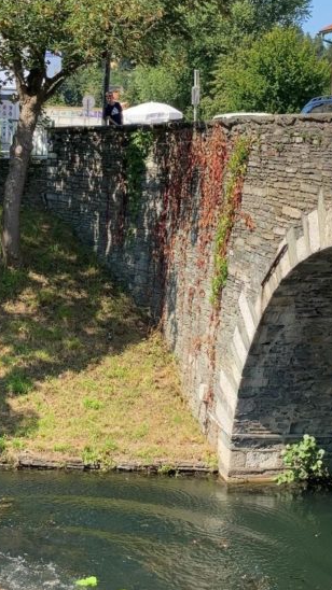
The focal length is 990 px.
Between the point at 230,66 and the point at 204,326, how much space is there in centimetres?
2890

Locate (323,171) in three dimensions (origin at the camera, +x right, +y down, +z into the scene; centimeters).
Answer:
(193, -151, 1212)

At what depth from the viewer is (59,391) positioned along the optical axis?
59.1ft

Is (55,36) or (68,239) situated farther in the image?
(68,239)

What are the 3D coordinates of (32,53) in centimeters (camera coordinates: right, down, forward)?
(-250, -454, 1873)

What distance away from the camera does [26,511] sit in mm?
14214

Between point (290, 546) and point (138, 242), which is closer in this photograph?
point (290, 546)

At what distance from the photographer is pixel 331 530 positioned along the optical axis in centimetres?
1404

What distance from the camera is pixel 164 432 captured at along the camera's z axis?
673 inches

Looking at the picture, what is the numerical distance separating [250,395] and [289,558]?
2986mm

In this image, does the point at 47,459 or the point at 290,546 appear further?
the point at 47,459

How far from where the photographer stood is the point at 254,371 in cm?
1521

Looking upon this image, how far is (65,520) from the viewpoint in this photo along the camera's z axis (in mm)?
13948

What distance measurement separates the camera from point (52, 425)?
16973 millimetres

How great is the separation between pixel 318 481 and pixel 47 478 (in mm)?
4323

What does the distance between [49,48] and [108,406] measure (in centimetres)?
644

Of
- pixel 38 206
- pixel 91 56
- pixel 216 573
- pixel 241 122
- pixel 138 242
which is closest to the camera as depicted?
pixel 216 573

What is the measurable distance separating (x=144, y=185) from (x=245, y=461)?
717 cm

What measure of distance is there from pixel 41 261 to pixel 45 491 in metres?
8.08

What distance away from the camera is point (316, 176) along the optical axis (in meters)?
12.4

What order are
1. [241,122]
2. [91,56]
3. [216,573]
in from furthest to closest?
[91,56] → [241,122] → [216,573]

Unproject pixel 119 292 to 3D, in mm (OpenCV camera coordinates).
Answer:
(-1018, -57, 21596)

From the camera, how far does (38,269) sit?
2184 centimetres
